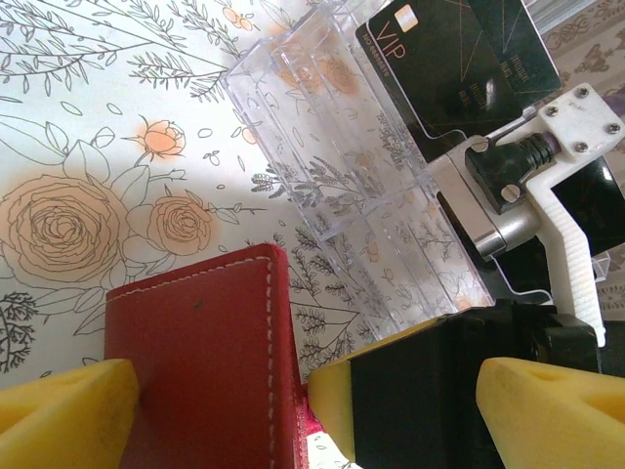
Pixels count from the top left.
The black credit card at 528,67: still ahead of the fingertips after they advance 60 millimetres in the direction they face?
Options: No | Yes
Yes

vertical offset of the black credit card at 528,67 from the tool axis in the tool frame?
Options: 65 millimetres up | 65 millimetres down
65 millimetres up

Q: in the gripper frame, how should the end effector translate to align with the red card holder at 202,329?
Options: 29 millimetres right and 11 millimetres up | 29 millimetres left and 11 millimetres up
29 millimetres left and 11 millimetres up

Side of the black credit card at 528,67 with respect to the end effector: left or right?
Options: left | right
right

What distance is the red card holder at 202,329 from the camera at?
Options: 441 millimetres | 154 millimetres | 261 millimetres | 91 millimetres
91 millimetres

